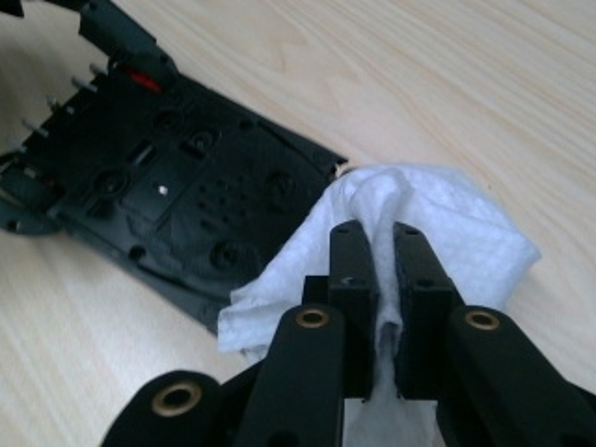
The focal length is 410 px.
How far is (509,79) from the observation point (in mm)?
186

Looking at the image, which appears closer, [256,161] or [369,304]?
[369,304]

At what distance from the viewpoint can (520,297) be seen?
13.3 centimetres

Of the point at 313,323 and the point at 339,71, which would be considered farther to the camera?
the point at 339,71

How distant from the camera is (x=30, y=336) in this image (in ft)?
0.48

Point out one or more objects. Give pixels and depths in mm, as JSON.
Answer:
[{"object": "white wet wipe", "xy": [442, 218], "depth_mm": 100}, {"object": "car", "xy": [151, 177], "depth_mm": 130}]

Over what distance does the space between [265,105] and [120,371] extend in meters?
0.12

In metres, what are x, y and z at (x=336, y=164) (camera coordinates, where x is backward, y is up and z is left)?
(-0.117, 0.017, -0.011)

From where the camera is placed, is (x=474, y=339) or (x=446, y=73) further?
(x=446, y=73)

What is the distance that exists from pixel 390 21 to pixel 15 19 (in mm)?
213

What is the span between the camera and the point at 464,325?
64 mm

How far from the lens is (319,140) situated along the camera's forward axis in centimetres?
17.7

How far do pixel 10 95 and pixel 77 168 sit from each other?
0.12 metres

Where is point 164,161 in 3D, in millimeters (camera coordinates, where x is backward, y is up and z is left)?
(-132, 20, 42)

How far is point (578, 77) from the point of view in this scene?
18.2 centimetres

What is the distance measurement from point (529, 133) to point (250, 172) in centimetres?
12.4

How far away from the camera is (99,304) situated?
0.487 feet

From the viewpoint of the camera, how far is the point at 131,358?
137 mm
